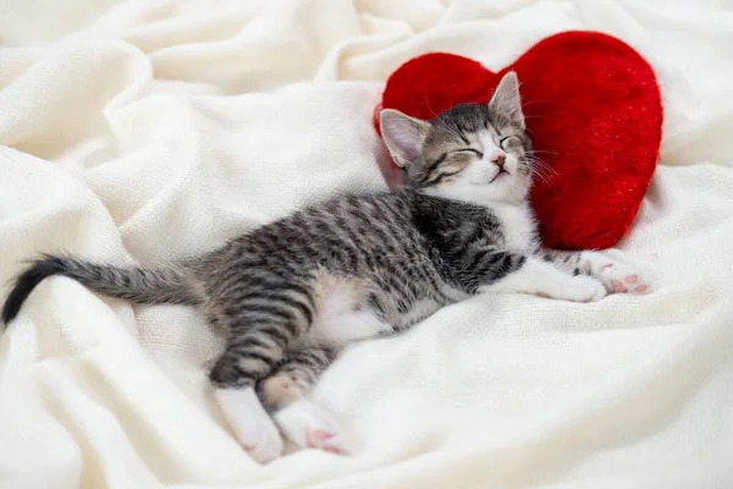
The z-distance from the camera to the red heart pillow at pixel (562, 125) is 68.9 centimeters.
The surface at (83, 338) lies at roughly 57.8 centimeters from the camera.
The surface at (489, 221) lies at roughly 67.8 centimeters from the camera.
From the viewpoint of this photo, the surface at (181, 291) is 62.8 centimeters away.
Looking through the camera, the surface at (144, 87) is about 71.0 centimeters away.
